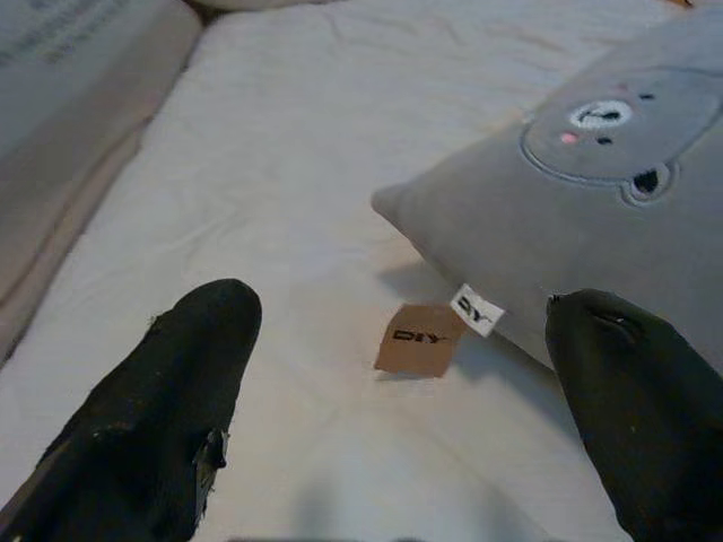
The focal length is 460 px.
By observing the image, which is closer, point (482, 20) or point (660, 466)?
point (660, 466)

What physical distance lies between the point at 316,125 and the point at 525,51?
297mm

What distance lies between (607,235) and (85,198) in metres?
0.437

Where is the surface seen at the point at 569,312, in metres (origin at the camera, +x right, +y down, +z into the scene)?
(0.041, 0.008, 0.092)

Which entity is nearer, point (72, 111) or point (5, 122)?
point (5, 122)

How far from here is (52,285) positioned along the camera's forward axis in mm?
357

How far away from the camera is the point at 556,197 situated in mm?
189

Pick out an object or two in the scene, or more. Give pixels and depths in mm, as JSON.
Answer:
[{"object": "small brown tag", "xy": [418, 338], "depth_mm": 249}]

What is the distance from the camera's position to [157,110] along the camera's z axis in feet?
1.918

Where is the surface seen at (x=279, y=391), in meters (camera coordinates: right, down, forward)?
(-0.052, 0.072, 0.277)

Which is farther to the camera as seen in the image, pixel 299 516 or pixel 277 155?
pixel 277 155

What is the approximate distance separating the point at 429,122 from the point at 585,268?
34.6 cm

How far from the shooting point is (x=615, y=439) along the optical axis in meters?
0.074

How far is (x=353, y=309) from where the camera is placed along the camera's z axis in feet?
1.026

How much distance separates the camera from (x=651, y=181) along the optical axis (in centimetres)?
16.8

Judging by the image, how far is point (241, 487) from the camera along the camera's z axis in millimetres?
238

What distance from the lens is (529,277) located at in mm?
194

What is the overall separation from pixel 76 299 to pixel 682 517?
38.5 centimetres
